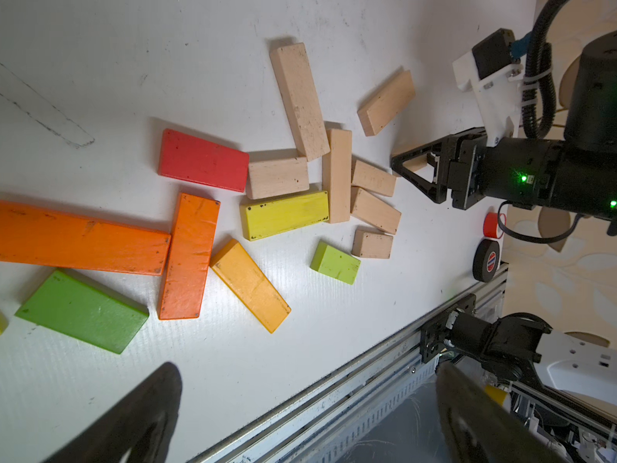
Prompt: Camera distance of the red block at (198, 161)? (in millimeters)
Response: 185 mm.

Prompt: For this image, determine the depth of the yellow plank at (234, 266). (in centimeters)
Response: 21.3 cm.

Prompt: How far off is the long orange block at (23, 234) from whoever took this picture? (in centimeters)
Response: 14.0 cm.

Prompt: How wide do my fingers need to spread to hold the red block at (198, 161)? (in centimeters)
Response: 2.9 cm.

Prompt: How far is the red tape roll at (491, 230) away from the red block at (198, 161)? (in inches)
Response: 22.7 in.

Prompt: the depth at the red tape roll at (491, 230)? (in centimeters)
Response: 53.3 cm.

